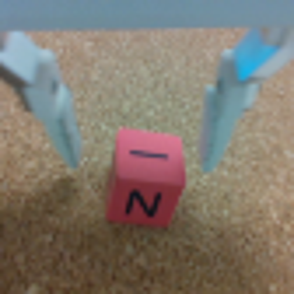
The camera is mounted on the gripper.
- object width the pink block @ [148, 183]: 33 mm
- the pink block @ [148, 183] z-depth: 171 mm
